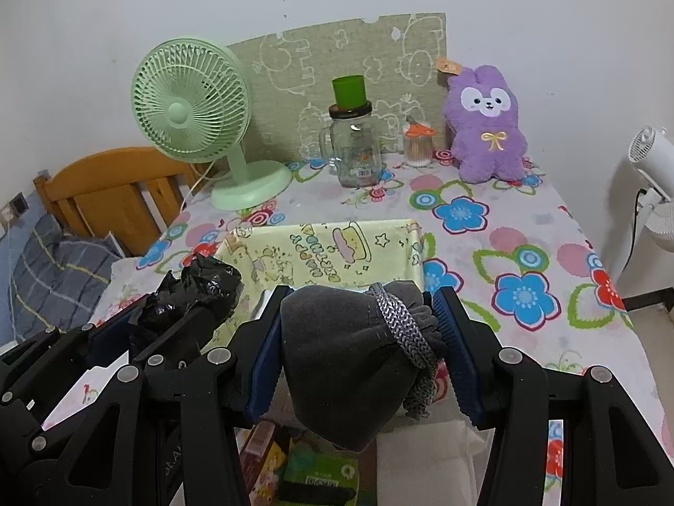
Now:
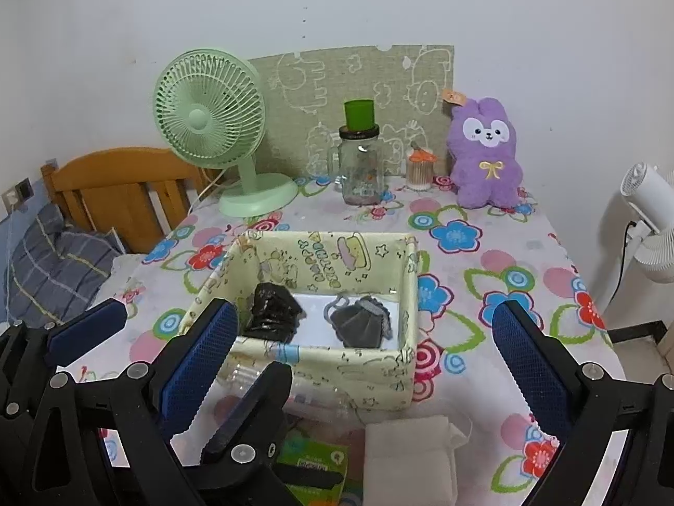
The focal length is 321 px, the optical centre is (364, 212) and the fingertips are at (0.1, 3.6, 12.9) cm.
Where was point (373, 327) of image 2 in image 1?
[377, 323]
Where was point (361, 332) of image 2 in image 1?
[365, 330]
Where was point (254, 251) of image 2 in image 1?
[244, 249]
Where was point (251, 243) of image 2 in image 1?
[241, 241]
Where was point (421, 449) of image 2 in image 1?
[437, 457]
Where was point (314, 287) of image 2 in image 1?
[312, 283]
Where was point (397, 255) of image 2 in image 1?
[399, 243]
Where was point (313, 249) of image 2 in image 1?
[307, 243]
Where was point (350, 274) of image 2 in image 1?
[350, 266]
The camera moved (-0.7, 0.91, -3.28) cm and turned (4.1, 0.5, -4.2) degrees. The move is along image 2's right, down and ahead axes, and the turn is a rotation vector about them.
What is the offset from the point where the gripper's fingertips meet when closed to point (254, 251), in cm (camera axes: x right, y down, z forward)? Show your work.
Same point in image 1: (244, 249)
Lens distortion: small
Without the rotation = (244, 249) rotated by (-4.1, -0.5, 4.2) degrees = (236, 263)
Shift in x = 236 − 254 = -18 px
Pixels from centre = 236 − 364 = -128 px
Depth = (focal length × move right − pixels from centre × move ahead) / shift = (321 × (-0.7) − (-128) × (-3.28)) / (-18) = (-224.7 − 419.84) / (-18) = -644.54 / (-18) = 35.8 cm
Right of the camera ≈ -12.9 cm
Down from the camera ≈ 4.5 cm
Offset = (right, down, depth) − fingertips = (-12.9, 4.5, 35.8) − (0.1, 3.6, 12.9) = (-13.0, 0.9, 22.9) cm
Between the fingers? no
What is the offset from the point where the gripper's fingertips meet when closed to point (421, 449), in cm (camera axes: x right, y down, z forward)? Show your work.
Same point in image 1: (437, 457)
Lens distortion: too large to triangulate
Estimated depth ≈ 19.9 cm
Right of the camera ≈ 4.5 cm
Down from the camera ≈ 18.6 cm
Offset = (right, down, depth) − fingertips = (4.5, 18.6, 19.9) − (0.1, 3.6, 12.9) = (4.4, 15.0, 7.0) cm
Between the fingers? no
